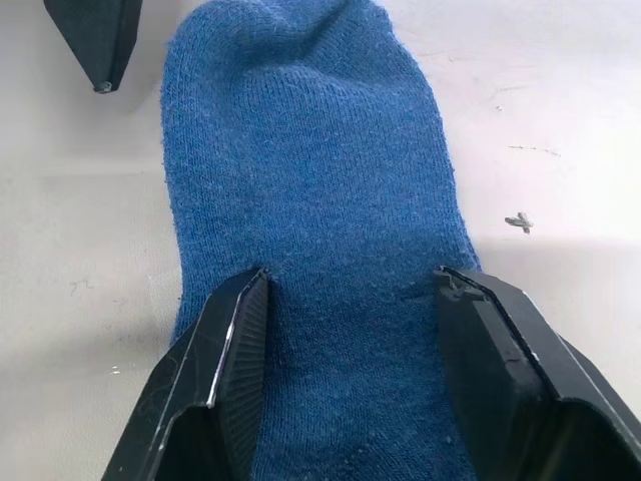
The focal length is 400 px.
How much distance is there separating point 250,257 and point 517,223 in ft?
0.270

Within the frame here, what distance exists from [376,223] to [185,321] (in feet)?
0.177

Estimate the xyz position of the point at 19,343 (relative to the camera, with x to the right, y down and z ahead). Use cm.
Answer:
(-7.4, 2.6, 9.7)

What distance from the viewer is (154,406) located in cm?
6.0

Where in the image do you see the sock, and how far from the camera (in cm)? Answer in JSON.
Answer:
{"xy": [310, 201], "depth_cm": 10.4}

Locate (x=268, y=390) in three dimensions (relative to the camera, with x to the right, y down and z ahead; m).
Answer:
(-0.011, 0.035, 0.092)

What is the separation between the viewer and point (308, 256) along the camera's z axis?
98mm

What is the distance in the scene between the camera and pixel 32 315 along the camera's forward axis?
10.0 cm

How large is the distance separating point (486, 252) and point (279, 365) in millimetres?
66

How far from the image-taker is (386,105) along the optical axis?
115mm

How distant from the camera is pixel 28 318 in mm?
100

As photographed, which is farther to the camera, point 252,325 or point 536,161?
point 536,161

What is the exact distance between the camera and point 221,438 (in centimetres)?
6.1

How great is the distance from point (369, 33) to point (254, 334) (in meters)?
0.097

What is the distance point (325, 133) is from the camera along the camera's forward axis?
0.111 meters

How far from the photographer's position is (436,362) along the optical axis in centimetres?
9.4

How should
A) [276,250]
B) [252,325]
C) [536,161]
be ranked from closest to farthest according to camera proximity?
[252,325] → [276,250] → [536,161]

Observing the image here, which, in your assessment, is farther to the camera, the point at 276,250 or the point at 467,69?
the point at 467,69
